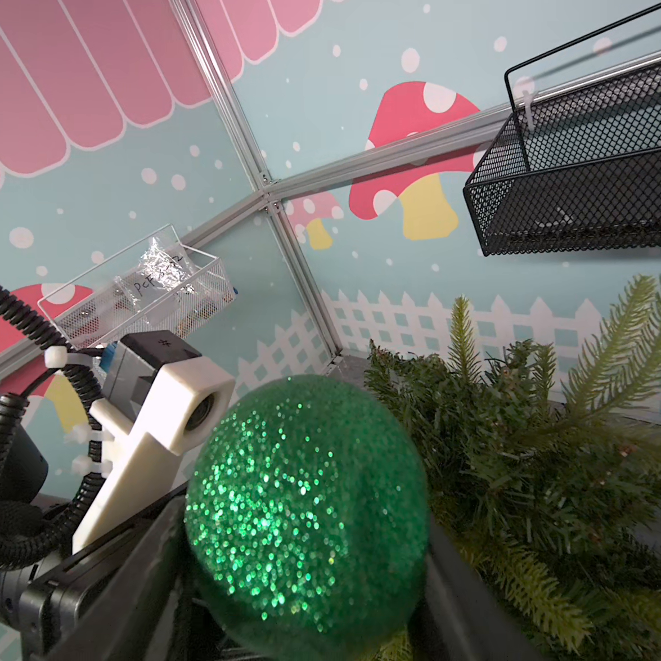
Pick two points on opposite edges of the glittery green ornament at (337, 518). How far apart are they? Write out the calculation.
True span ≈ 4.9 cm
Edges: (185, 518), (427, 518)
Apparent span = 427 - 185 = 242 px
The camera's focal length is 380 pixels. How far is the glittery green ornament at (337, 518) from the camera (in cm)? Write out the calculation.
Distance = focal length · true span / apparent span = 380 · 4.9 / 242 = 7.7 cm
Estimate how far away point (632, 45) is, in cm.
37.7
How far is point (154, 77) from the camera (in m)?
0.72
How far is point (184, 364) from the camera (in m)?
0.16
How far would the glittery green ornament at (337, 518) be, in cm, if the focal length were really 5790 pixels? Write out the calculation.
Distance = focal length · true span / apparent span = 5790 · 4.9 / 242 = 117.2 cm
